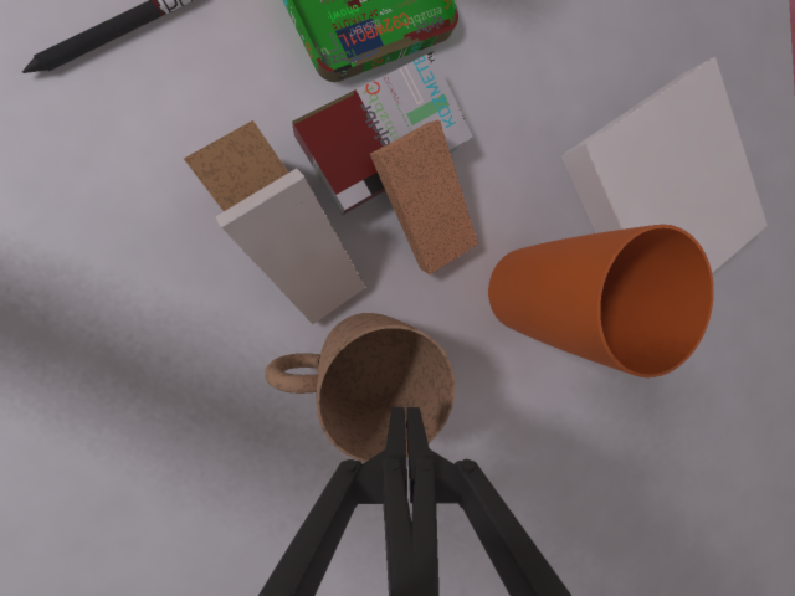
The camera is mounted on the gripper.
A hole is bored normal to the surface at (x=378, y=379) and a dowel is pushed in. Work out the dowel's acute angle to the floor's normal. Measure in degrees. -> 0
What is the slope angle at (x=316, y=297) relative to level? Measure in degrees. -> 41
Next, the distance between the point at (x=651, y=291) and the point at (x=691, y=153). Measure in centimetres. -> 17.0
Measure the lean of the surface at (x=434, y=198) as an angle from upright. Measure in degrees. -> 72
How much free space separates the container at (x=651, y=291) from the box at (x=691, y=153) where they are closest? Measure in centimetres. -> 5.1
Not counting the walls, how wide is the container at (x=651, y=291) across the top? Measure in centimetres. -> 8.1
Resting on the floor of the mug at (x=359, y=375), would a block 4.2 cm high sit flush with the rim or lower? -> yes
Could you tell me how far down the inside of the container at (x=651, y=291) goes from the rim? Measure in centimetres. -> 10.8
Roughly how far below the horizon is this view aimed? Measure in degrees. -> 74
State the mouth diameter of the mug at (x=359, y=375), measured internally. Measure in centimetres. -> 7.6
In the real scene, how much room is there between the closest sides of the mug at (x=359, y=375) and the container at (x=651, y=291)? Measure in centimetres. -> 7.2
